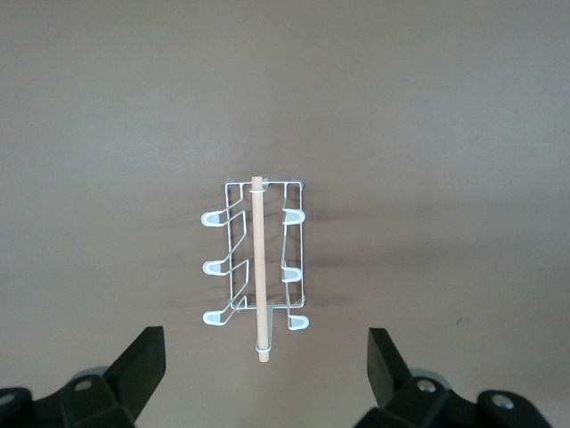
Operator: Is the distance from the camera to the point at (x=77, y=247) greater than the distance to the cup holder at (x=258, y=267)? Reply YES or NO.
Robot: YES.
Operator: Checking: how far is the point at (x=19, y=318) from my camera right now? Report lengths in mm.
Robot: 637
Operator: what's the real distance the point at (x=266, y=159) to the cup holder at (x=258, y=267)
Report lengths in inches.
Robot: 9.0
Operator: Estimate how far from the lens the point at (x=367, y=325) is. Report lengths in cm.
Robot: 64.9
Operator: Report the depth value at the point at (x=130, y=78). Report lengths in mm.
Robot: 580
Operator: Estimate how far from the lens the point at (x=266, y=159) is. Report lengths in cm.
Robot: 60.3
